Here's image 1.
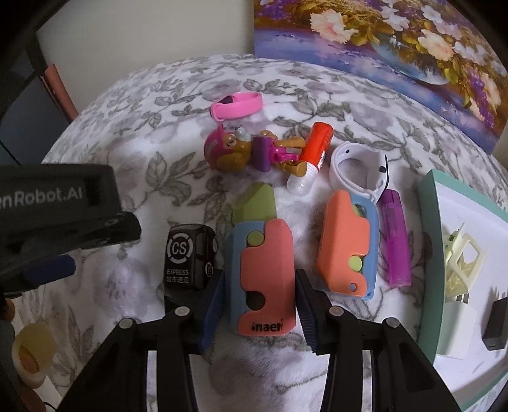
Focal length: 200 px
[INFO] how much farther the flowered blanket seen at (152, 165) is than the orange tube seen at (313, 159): 37 mm.
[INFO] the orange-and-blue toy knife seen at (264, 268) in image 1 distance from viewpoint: 106 mm.
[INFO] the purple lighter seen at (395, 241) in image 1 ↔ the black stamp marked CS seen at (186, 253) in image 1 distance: 143 mm.
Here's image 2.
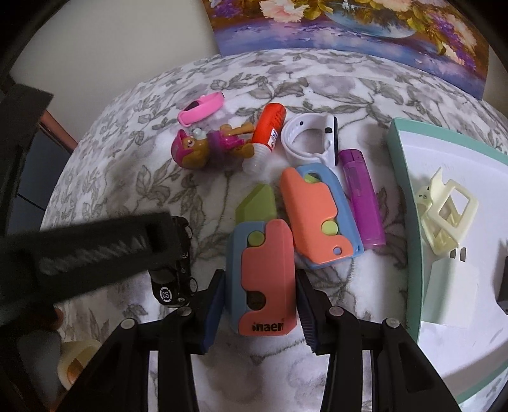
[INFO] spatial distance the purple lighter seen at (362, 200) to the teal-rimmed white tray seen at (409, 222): 38 mm.
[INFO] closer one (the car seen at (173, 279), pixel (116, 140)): The car seen at (173, 279).
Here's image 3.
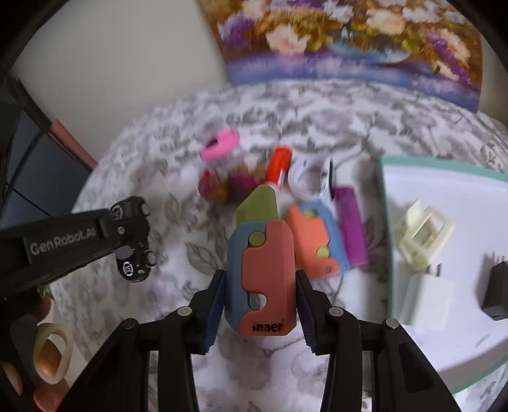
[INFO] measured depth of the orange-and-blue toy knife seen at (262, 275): 104 mm.
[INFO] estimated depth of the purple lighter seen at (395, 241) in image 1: 118 mm.
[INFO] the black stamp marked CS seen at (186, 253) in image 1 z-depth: 107 mm.
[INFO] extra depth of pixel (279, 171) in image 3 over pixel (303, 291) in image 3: 103 mm.
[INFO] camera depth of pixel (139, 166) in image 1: 176 mm.
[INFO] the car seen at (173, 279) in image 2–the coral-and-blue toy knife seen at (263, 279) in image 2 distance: 65 mm.
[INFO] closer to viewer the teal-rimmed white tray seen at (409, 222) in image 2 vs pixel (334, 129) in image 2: The teal-rimmed white tray seen at (409, 222) in image 2.
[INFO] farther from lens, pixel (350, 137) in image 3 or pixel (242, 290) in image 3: Pixel (350, 137) in image 3.
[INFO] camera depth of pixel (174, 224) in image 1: 145 mm.
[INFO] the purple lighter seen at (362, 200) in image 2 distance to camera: 121 mm.
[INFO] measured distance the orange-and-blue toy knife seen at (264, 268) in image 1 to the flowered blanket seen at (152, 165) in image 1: 157 mm.
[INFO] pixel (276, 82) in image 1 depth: 232 mm.
